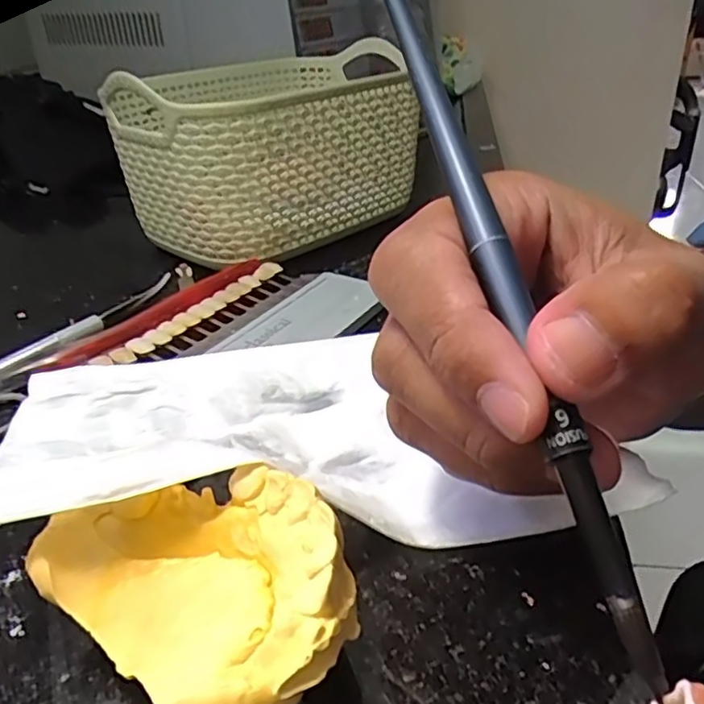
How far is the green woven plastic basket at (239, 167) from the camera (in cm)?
36.4
